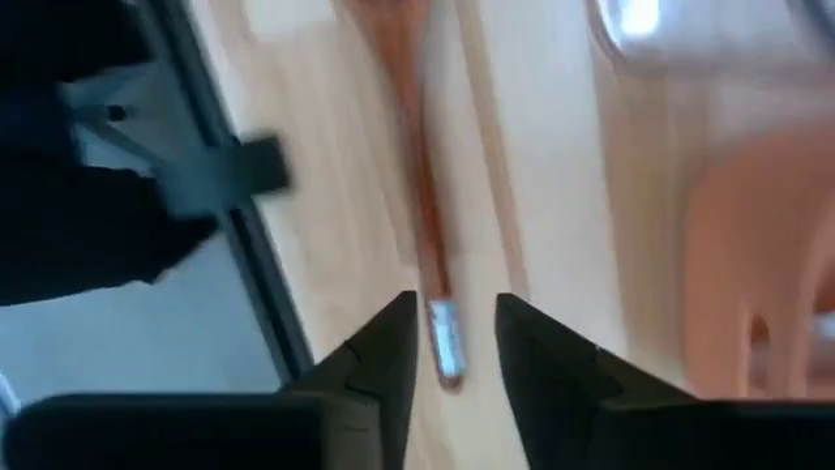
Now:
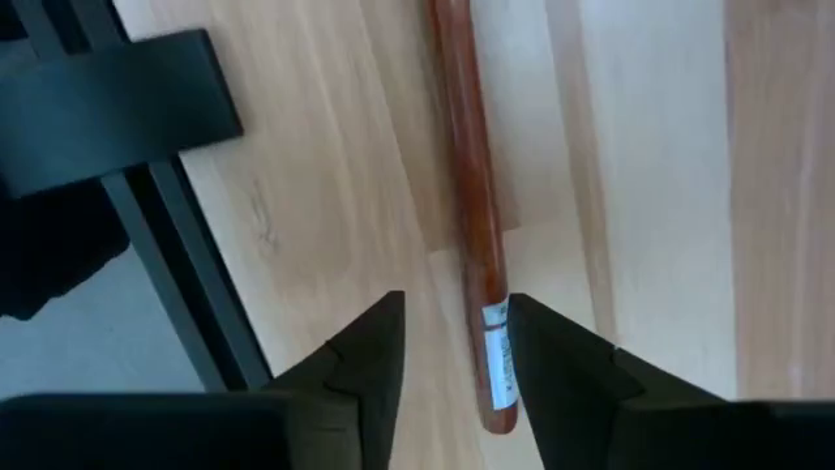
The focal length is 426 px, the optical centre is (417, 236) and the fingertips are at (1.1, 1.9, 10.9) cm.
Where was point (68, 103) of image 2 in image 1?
[204, 173]
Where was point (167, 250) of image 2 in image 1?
[250, 260]
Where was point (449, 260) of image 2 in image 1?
[414, 267]
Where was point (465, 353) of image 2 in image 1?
[427, 334]
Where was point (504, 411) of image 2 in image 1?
[454, 377]
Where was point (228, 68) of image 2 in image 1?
[287, 155]
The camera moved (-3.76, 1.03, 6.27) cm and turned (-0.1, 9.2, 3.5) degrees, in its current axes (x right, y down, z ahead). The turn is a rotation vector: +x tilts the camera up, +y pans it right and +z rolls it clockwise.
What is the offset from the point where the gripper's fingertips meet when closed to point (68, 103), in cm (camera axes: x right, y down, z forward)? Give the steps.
Same point in image 1: (204, 173)
Lens distortion: small
Corrected for the turn = (204, 173) rotated by (0.1, -9.2, -3.5) degrees = (106, 182)
Parallax in y = 182 − 103 = 79 px
Pixels from centre = 182 − 236 = -54 px
Depth = (focal length × move down − pixels from centre × move ahead) / parallax = (426 × 1.03 − (-54) × 6.27) / 79 = (438.78 − (-338.58)) / 79 = 777.36 / 79 = 9.8 cm
Right of the camera = (x − centre x) × depth / focal length = (68 − 417) × 9.8 / 426 = -8.0 cm
Down from the camera = (y − centre y) × depth / focal length = (103 − 236) × 9.8 / 426 = -3.1 cm
Offset = (right, down, depth) − fingertips = (-8.0, -3.1, 9.8) − (1.1, 1.9, 10.9) = (-9.1, -5.0, -1.1) cm
Is that point where the fingertips would close? no
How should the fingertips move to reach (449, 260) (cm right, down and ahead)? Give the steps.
Same point in image 1: (414, 267)
Lens distortion: small
Corrected for the turn = (414, 267) rotated by (0.1, -9.2, -3.5) degrees = (347, 269)
Parallax in x = 347 − 449 = -102 px
Pixels from centre = 347 − 417 = -70 px
Depth = (focal length × move right − pixels from centre × move ahead) / parallax = (426 × (-3.76) − (-70) × 6.27) / (-102) = (-1601.76 − (-438.9)) / (-102) = -1162.86 / (-102) = 11.4 cm
Right of the camera = (x − centre x) × depth / focal length = (449 − 417) × 11.4 / 426 = 0.9 cm
Down from the camera = (y − centre y) × depth / focal length = (260 − 236) × 11.4 / 426 = 0.6 cm
Offset = (right, down, depth) − fingertips = (0.9, 0.6, 11.4) − (1.1, 1.9, 10.9) = (-0.2, -1.3, 0.5) cm
Is that point where the fingertips would close? maybe
